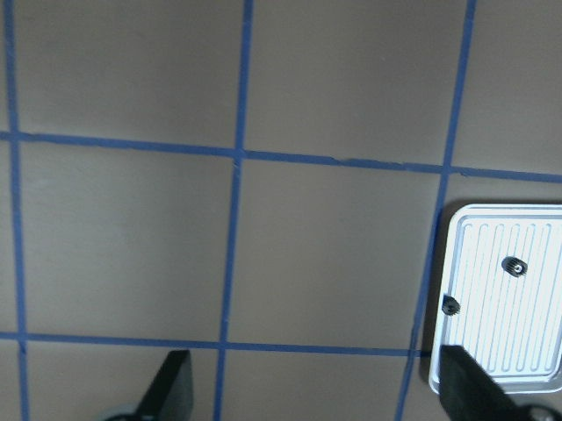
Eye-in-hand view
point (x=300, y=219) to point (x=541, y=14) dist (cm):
34.6
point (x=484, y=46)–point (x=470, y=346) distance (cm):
36.4
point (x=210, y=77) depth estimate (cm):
43.5
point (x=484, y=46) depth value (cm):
44.4
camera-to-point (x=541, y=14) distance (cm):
44.1
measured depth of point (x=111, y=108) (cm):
43.6
